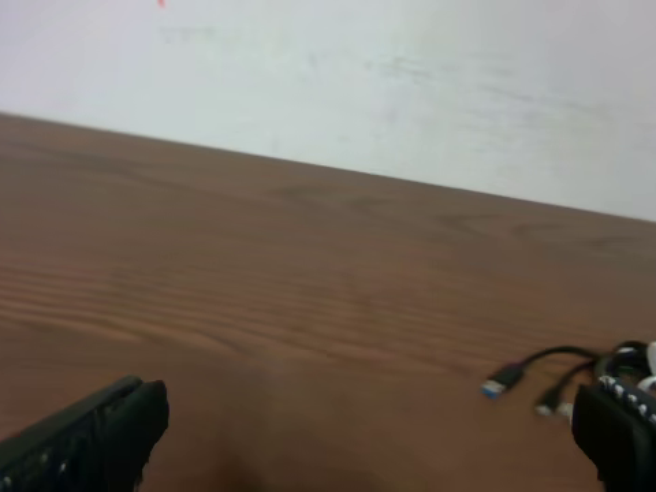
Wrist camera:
[request] Tell me the distance from the camera to the point at (x=223, y=242). Answer in cm. A rough figure will do. Answer in a sentence.
[reply] I'd say 43 cm.
[request] Tell me the distance from the camera to the point at (x=466, y=469). Answer in cm. A rough figure will do. Answer in a sentence.
[reply] I'd say 26 cm.
[request] Tell me the distance from the camera to the point at (x=29, y=222). Answer in cm. A rough figure will do. Answer in a sentence.
[reply] I'd say 41 cm.
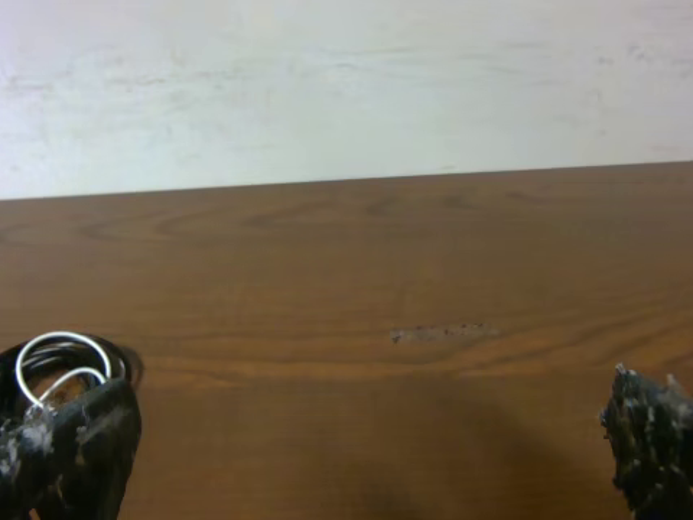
[request] Tell me the distance from the camera to the point at (x=158, y=146). Answer in cm. A rough figure will do. Answer in a sentence.
[reply] I'd say 59 cm.
[request] Tell me the distance from the camera to the point at (x=357, y=135). Answer in cm. A rough figure will do. Answer in a sentence.
[reply] I'd say 57 cm.
[request] Tell me the distance from the camera to the white wall at (x=337, y=72). Answer in cm. A rough figure will do. Answer in a sentence.
[reply] I'd say 53 cm.
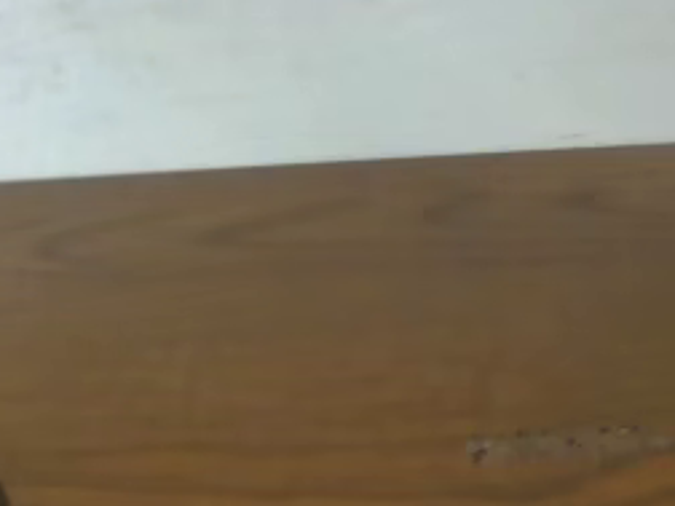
[request] Tell me the distance from the camera to the point at (x=336, y=175). Answer in cm. A rough figure will do. Answer in a sentence.
[reply] I'd say 60 cm.
[request] Tell me the distance from the camera to the point at (x=54, y=263). Answer in cm. A rough figure will do. Answer in a sentence.
[reply] I'd say 53 cm.
[request] Tell me the distance from the camera to the point at (x=368, y=108). Answer in cm. A rough figure will do. Answer in a sentence.
[reply] I'd say 59 cm.
